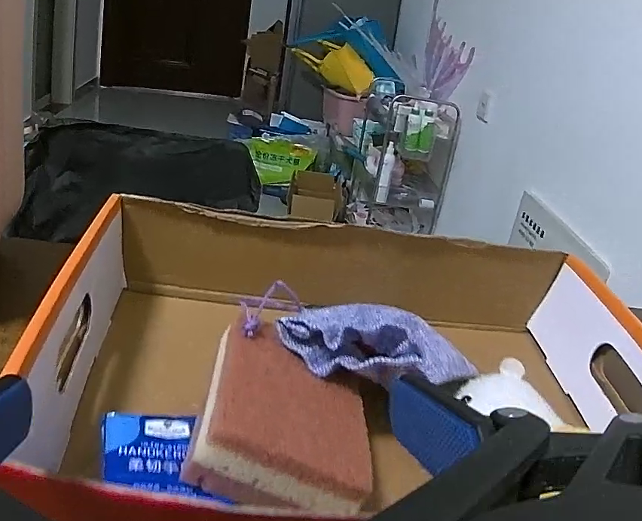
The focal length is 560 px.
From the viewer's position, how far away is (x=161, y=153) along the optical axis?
3.504 ft

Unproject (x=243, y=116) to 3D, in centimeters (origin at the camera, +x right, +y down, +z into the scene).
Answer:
(-44.2, -84.4, 320.5)

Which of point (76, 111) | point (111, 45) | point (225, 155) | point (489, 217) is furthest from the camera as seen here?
point (111, 45)

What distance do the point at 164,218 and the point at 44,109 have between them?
11.803 feet

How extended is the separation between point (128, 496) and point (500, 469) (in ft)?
0.382

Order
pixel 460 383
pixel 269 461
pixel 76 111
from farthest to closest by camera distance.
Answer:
pixel 76 111 → pixel 460 383 → pixel 269 461

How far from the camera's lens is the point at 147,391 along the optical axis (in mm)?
293

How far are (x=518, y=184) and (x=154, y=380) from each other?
1.361 m

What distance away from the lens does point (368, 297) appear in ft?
1.303

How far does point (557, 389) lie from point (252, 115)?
295.8cm

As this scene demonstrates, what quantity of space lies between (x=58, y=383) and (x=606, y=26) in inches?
49.94

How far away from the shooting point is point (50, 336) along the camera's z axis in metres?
0.222

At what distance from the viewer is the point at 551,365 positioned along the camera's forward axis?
1.266 feet

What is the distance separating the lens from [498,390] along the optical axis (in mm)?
278

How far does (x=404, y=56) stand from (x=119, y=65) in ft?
9.174

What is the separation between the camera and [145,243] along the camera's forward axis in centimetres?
36.2

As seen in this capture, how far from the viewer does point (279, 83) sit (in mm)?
3016

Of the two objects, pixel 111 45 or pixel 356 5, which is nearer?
pixel 356 5

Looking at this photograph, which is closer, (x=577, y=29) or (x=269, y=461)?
(x=269, y=461)

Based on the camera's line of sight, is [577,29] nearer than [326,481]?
No

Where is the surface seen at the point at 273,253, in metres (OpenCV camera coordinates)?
(-0.032, -0.005, 0.375)

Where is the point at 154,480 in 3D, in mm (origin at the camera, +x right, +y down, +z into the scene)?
(-66, 92, 214)

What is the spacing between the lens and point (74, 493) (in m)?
0.151
